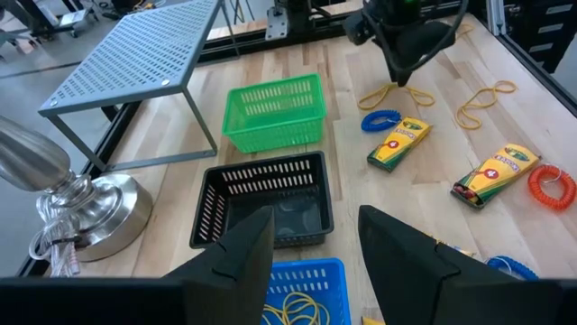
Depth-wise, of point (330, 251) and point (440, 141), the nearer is point (330, 251).
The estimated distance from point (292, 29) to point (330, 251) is 515 mm.
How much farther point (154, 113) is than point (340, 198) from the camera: 214 mm.
